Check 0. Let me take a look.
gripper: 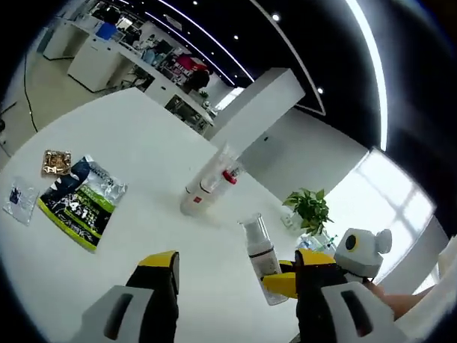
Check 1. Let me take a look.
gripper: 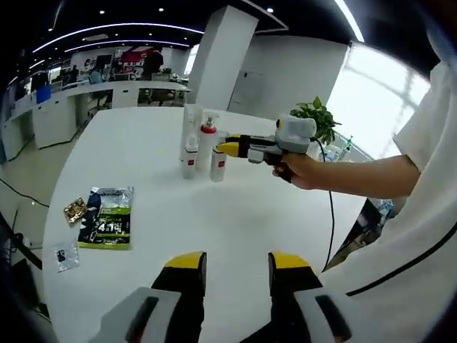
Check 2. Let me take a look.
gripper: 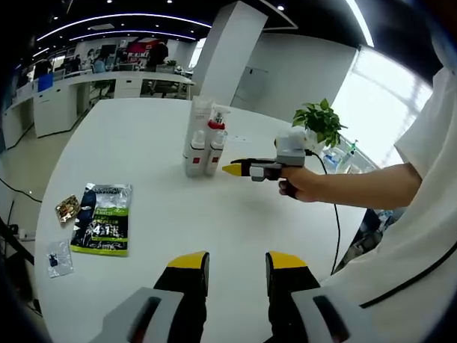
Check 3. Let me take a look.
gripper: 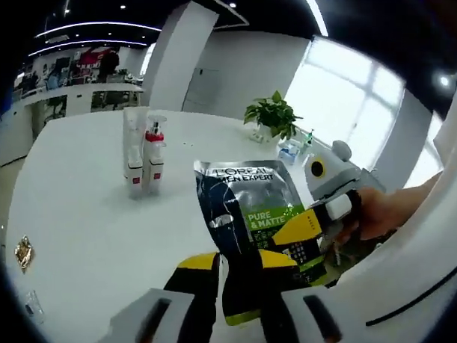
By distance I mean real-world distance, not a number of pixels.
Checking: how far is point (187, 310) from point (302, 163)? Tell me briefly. About 1.17m, straight-line.
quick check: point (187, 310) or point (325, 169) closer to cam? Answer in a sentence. Point (187, 310) is nearer the lens.
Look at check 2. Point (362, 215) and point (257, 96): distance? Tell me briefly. 3.09m
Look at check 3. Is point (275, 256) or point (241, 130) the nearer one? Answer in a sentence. Pretty sure it's point (275, 256).
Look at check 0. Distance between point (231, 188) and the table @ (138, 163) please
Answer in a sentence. It's about 0.48m.
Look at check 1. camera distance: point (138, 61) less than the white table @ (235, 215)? No
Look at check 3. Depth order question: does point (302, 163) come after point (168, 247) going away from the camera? Yes
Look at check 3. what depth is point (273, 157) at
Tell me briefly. 0.90m or so.
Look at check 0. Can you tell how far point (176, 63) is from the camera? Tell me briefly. About 3.73m.
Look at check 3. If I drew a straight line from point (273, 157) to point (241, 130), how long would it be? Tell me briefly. 0.41m
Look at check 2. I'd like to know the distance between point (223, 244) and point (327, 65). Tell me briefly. Roughly 2.97m in a straight line.
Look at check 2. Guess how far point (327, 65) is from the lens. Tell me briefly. 1.81m from the camera.
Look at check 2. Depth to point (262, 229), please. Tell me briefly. About 0.32m from the camera.
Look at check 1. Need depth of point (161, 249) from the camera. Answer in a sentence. Its depth is about 0.23m.
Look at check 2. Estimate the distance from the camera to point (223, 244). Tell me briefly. Roughly 0.26m.
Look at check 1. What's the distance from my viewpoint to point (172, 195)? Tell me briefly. Roughly 0.34m from the viewpoint.
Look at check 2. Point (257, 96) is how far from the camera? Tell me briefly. 3.03m or so.
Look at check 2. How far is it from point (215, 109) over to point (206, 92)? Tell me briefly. Just about 2.49m.
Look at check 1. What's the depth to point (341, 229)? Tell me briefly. About 0.39m.
